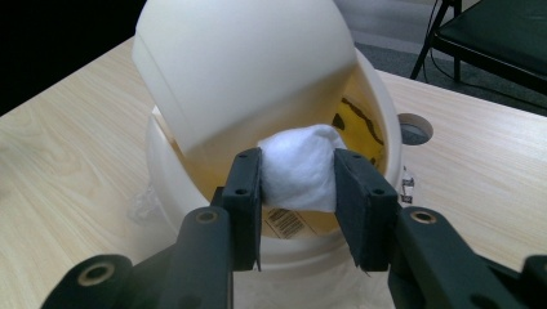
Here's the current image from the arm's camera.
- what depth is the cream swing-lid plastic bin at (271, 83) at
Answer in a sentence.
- The depth is 4.4 in.
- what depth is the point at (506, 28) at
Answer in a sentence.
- The depth is 30.7 in.
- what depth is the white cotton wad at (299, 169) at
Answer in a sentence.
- The depth is 3.8 in.
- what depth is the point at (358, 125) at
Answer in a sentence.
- The depth is 7.2 in.
